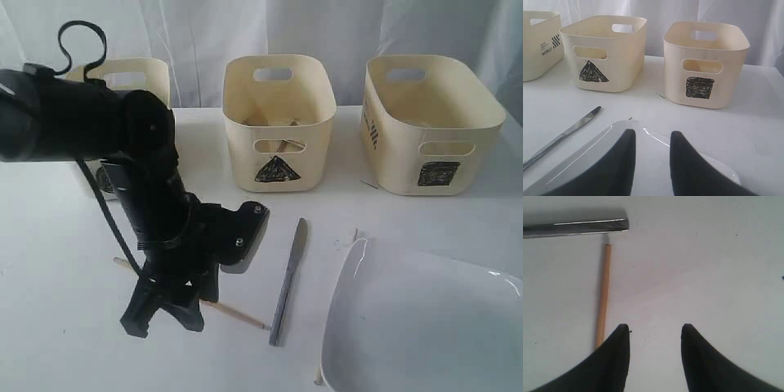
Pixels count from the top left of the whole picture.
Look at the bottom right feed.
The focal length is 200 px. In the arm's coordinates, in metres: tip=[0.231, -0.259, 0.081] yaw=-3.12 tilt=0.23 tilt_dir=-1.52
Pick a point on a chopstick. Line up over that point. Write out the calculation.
Chopstick: pixel (603, 294)
Going straight down, the gripper lands at: (655, 312)
Error right in the image ≈ -0.045 m
Error up in the image ≈ 0.017 m
Image right, in the arm's axes = (cos(yaw), sin(yaw)) = (cos(-3.12), sin(-3.12)) = (-1.000, -0.022)
Image up, in the arm's axes = (-sin(yaw), cos(yaw)) = (0.022, -1.000)
Move = error right × image right + error up × image up = -0.045 × (-1.000, -0.022) + 0.017 × (0.022, -1.000) = (0.045, -0.016) m
New position = tip + move = (0.231, -0.259) + (0.045, -0.016) = (0.276, -0.275) m
Distance to move = √(0.045² + (-0.016)²) = 0.048 m
Lined up already (within 0.02 m)? 0.048 ≥ 0.02, so no
